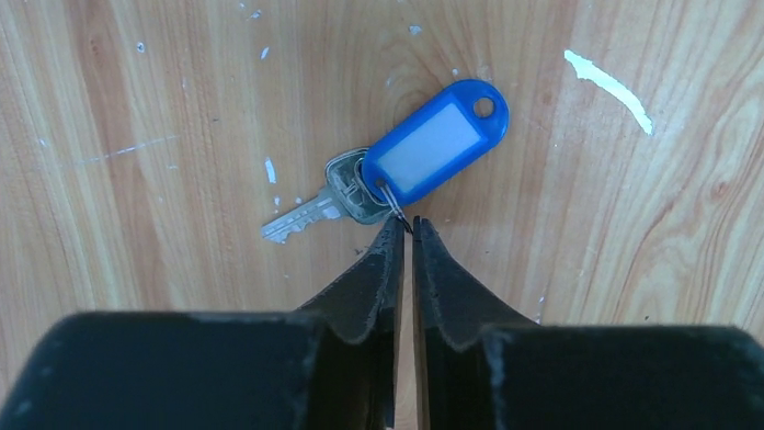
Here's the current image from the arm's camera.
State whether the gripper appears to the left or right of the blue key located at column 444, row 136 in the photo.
Left.

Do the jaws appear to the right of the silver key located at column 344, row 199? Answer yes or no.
Yes.

